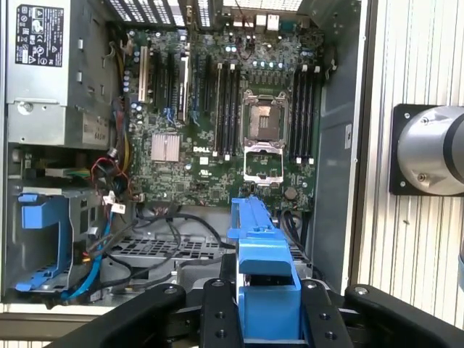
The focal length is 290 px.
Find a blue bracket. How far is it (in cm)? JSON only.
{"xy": [270, 313], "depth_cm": 9.9}
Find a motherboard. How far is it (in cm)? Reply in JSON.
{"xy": [221, 103], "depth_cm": 47.1}
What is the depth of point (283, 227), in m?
0.50
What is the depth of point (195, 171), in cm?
47.8
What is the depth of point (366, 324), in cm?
10.6
